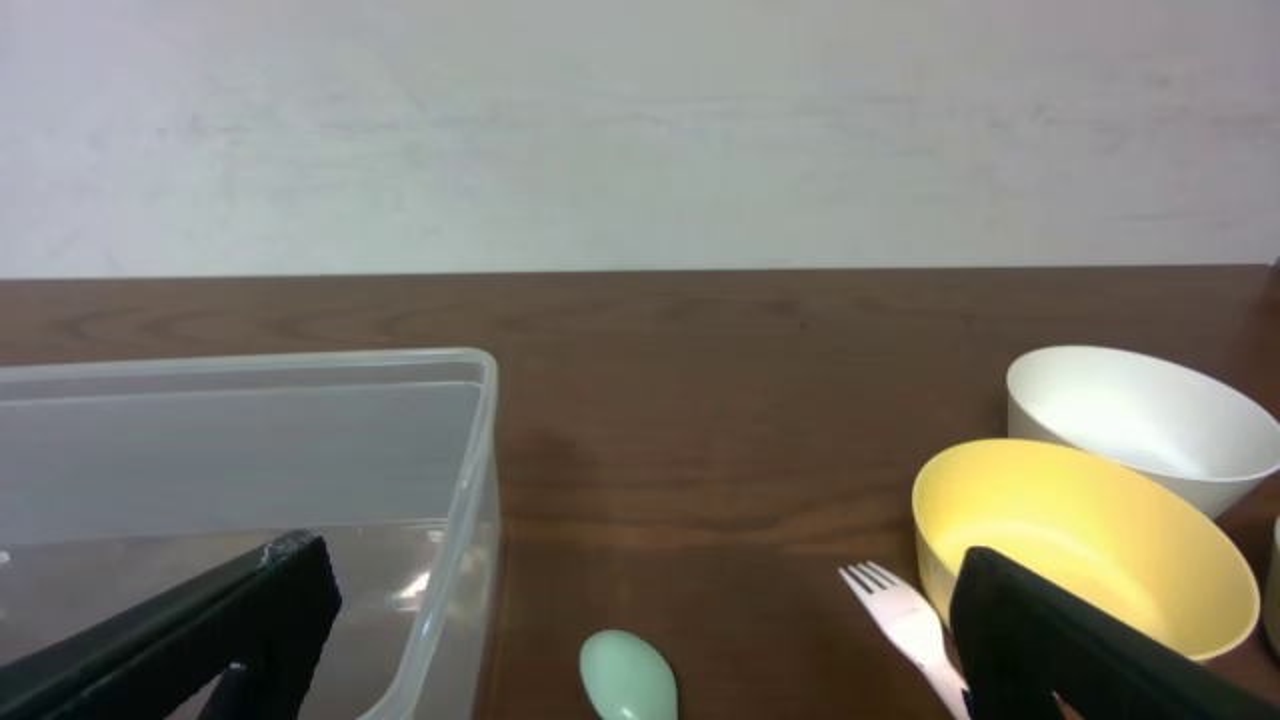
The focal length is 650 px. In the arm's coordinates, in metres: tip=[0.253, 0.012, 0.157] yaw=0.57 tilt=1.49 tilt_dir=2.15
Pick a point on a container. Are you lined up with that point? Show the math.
Container: pixel (175, 459)
Spot straight below the gripper: below the image
Offset right in the image ≈ -0.239 m
Offset up in the image ≈ 0.187 m
Image right, in the arm's axes = (cos(yaw), sin(yaw)) = (cos(0.57), sin(0.57)) = (0.842, 0.540)
Image up, in the arm's axes = (-sin(yaw), cos(yaw)) = (-0.540, 0.842)
Move = offset right × image right + offset up × image up = -0.239 × (0.842, 0.540) + 0.187 × (-0.540, 0.842) = (-0.302, 0.028) m
Goal = tip + move = (0.253, 0.012) + (-0.302, 0.028) = (-0.049, 0.040) m
Length of the move = √((-0.302)² + 0.028²) = 0.303 m
Lined up (within 0.02 m)? 0.303 ≥ 0.02, so no
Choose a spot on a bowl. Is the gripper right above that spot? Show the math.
Bowl: pixel (1029, 499)
Spot straight below the gripper: below the image
Offset right in the image ≈ 0.182 m
Offset up in the image ≈ 0.179 m
Image right, in the arm's axes = (cos(yaw), sin(yaw)) = (cos(0.57), sin(0.57)) = (0.842, 0.540)
Image up, in the arm's axes = (-sin(yaw), cos(yaw)) = (-0.540, 0.842)
Move = offset right × image right + offset up × image up = 0.182 × (0.842, 0.540) + 0.179 × (-0.540, 0.842) = (0.057, 0.249) m
Goal = tip + move = (0.253, 0.012) + (0.057, 0.249) = (0.310, 0.261) m
Length of the move = √(0.057² + 0.249²) = 0.255 m
Lined up (within 0.02 m)? 0.255 ≥ 0.02, so no
